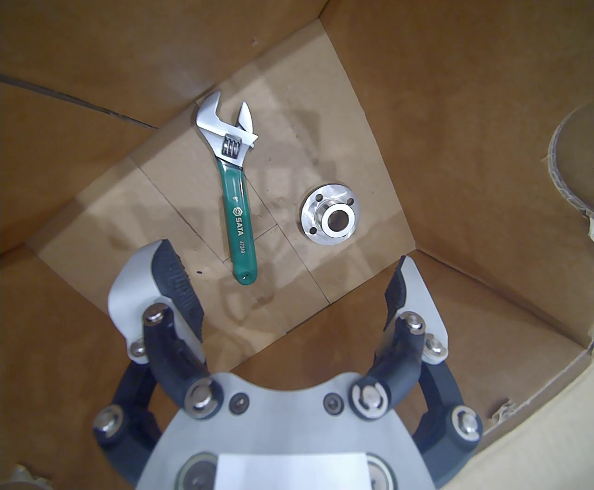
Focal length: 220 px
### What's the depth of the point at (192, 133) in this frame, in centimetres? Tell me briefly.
Relative to the camera, the point at (192, 133) sits at a depth of 15.8 cm.

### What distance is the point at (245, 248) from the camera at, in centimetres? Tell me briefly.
The point at (245, 248) lies at roughly 19.0 cm from the camera.

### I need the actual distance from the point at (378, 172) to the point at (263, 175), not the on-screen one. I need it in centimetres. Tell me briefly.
The real-world distance between the point at (378, 172) and the point at (263, 175) is approximately 10.4 cm.

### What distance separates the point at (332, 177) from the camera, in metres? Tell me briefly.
The point at (332, 177) has a depth from the camera of 0.192 m.

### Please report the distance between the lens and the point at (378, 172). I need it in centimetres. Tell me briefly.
The point at (378, 172) has a depth from the camera of 19.8 cm.

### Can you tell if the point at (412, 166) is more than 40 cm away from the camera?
No

